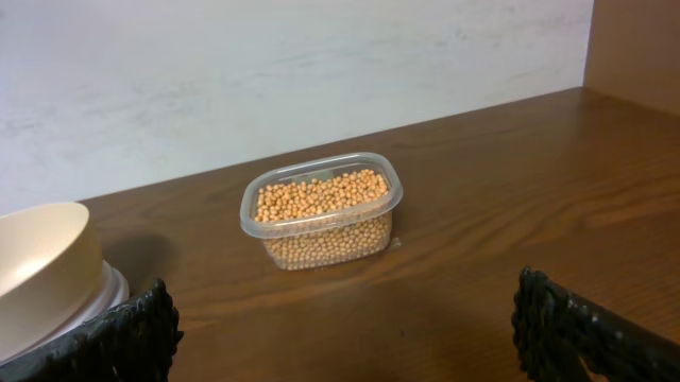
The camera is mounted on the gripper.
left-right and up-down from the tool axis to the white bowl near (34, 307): left by 23 cm and down by 12 cm
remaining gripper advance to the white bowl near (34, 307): 12 cm
